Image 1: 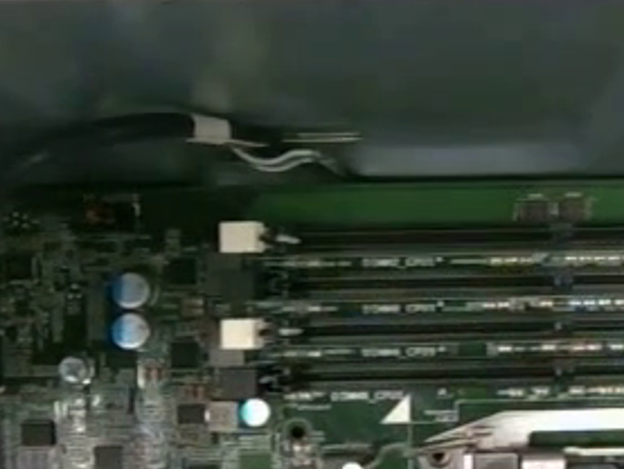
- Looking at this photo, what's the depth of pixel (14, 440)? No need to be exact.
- Roughly 8 in
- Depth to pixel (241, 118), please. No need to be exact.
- Roughly 7 in
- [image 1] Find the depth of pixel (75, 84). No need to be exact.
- Roughly 5 in
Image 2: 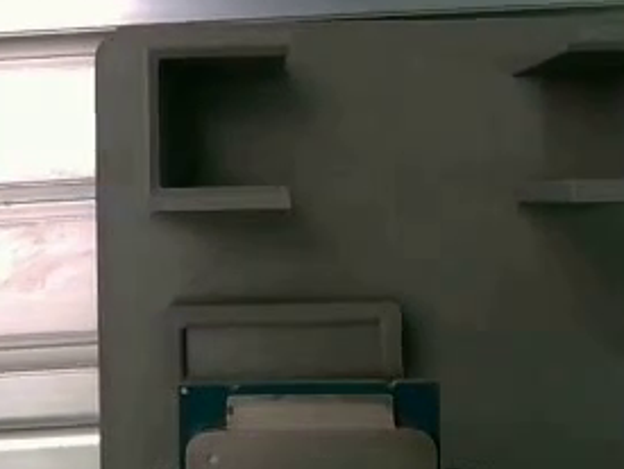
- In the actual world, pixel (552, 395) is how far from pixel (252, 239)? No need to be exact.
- Roughly 3 in
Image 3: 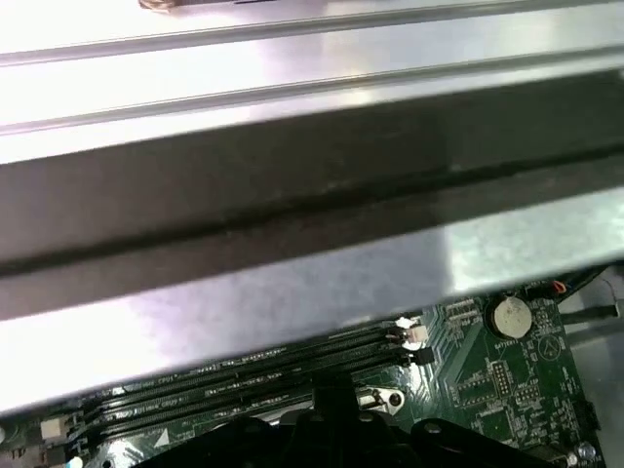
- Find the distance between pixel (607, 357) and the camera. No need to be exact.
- Roughly 8 in
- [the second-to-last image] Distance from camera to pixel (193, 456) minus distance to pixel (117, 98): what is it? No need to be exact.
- Roughly -3 in
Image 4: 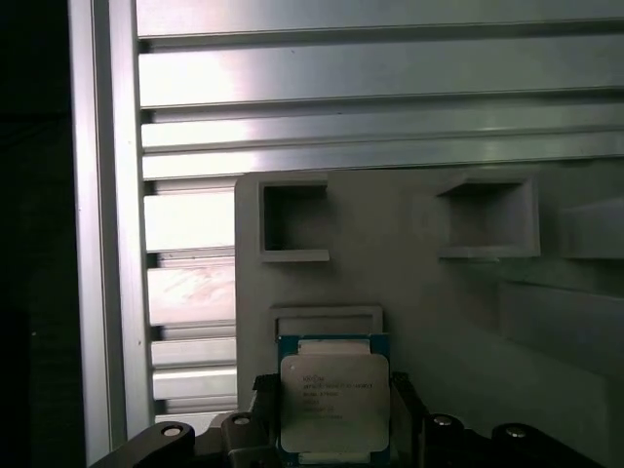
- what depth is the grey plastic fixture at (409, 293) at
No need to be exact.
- Roughly 8 in
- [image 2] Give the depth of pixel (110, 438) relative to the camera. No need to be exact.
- Roughly 9 in
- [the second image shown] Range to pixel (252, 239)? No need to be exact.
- Roughly 9 in
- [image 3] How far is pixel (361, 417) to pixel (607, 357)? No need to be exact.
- Roughly 7 in
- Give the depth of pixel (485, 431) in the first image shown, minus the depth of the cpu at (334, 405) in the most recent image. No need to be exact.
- 2 in
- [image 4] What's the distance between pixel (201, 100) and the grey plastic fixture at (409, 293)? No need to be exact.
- Roughly 6 in
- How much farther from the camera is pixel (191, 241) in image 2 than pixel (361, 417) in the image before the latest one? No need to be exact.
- 5 in
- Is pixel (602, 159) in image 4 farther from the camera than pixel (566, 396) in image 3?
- Yes
